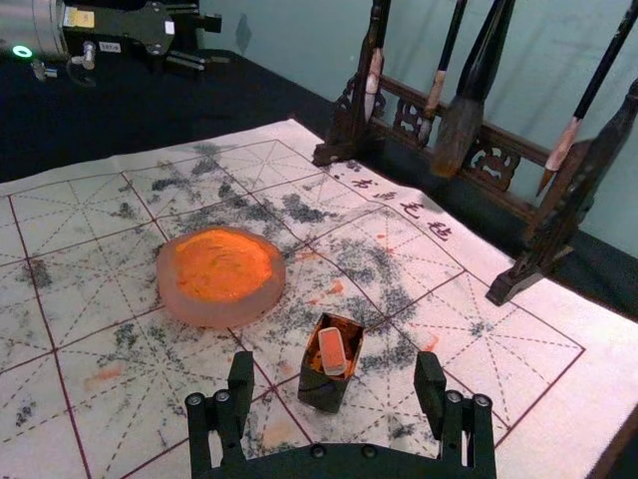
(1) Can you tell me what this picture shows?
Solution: A robot gripper reaches over a stained, grid-marked calligraphy mat holding a round dish of orange colour and a small dark container, with brushes hanging from a wooden rack behind.
(2) In this picture, how far from the camera is the dark open box at 324,392? Measure in millimetres.
Solution: 209
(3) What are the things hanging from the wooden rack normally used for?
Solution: They are brushes, normally used for calligraphy or painting with ink.
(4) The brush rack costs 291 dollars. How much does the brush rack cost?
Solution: 291 dollars
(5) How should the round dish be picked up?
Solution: Keep it level and hold it by the outer sides, so the orange contents don't spill or smear.
